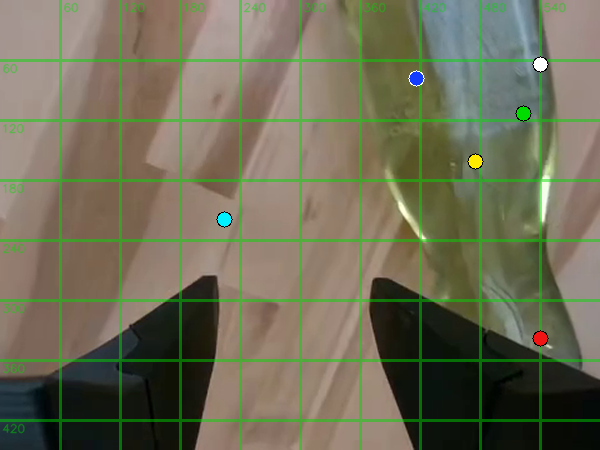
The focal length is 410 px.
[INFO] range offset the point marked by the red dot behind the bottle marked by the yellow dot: 3 centimetres
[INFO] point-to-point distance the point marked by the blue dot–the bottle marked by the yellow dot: 4 centimetres
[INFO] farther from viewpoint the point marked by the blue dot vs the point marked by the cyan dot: the point marked by the cyan dot
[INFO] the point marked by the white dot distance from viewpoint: 17 centimetres
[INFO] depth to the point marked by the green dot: 17 centimetres
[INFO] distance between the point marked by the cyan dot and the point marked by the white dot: 15 centimetres
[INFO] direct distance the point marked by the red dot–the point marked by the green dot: 10 centimetres
